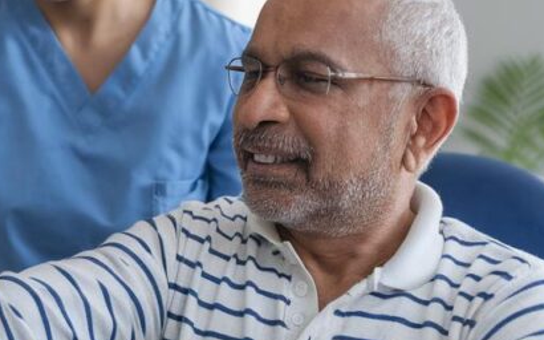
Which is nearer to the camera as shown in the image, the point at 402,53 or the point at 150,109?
the point at 402,53

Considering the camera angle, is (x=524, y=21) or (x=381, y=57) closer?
(x=381, y=57)

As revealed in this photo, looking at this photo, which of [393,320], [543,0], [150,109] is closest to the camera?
[393,320]

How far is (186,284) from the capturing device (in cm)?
133

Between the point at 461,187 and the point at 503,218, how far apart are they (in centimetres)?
7

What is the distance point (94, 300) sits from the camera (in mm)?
1271

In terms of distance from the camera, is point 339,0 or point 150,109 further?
point 150,109

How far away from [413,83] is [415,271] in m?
0.19

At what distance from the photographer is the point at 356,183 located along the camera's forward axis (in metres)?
1.26

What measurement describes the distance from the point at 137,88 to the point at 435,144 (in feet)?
1.25

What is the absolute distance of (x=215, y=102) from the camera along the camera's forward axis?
5.08 feet

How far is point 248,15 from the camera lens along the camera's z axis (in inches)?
176

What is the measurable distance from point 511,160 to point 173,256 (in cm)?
202

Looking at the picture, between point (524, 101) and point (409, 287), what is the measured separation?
229cm

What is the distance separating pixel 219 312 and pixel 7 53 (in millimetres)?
438

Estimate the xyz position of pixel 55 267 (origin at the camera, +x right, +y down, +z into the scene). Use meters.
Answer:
(-0.22, 0.10, 1.28)

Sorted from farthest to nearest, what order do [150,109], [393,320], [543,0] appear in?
1. [543,0]
2. [150,109]
3. [393,320]

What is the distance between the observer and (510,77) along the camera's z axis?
3438 mm

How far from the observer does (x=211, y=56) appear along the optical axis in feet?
5.10

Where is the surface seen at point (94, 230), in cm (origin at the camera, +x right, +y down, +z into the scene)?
(-21, 7, 147)

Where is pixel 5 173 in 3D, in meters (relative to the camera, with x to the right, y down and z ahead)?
(-0.31, 0.00, 1.45)

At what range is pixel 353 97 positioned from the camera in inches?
49.1

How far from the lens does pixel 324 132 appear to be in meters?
1.25
